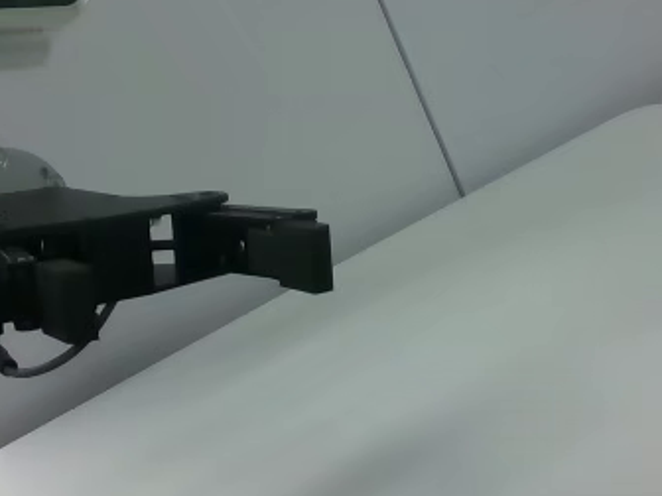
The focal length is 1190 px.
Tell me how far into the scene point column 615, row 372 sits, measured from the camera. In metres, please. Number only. 0.573
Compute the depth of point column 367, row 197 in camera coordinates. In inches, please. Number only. 36.0
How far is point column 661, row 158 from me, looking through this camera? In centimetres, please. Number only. 80.6
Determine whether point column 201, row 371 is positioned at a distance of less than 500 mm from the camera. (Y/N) N
